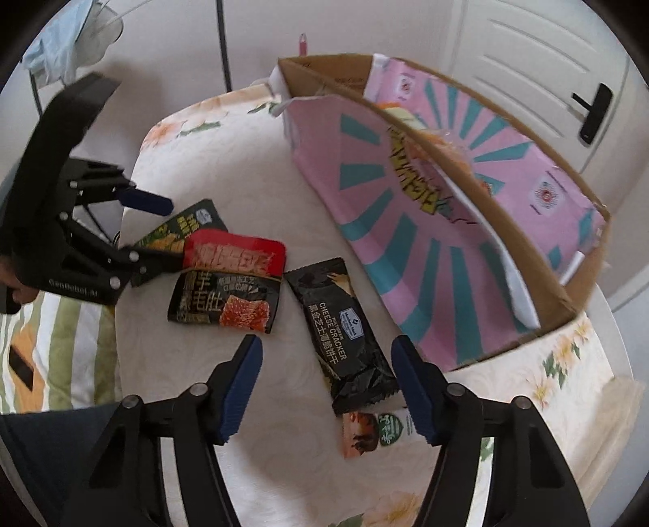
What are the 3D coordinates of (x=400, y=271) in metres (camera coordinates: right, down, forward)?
(0.045, -0.003, 0.141)

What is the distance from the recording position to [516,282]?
0.211 ft

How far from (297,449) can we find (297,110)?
0.220 meters

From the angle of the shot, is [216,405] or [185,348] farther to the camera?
[185,348]

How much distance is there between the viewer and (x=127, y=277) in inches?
4.57

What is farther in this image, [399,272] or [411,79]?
[411,79]

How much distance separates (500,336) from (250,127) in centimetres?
34.8

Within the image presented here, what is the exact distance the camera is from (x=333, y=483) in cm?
10.2

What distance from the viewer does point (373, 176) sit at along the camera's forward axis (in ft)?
0.419

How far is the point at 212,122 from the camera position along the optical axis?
299 millimetres

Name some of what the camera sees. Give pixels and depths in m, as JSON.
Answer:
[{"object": "pink box", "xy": [406, 227], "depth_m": 0.120}, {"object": "black cheese cracker packet", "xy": [345, 337], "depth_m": 0.140}]

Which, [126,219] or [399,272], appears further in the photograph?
[126,219]

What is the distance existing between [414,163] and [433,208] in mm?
21

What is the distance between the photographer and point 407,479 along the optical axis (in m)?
0.102

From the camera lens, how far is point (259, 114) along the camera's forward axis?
1.009ft

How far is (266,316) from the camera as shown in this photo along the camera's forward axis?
0.473ft

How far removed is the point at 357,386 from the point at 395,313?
50mm

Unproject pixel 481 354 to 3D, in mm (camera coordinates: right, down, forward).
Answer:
(73, 36, 96)
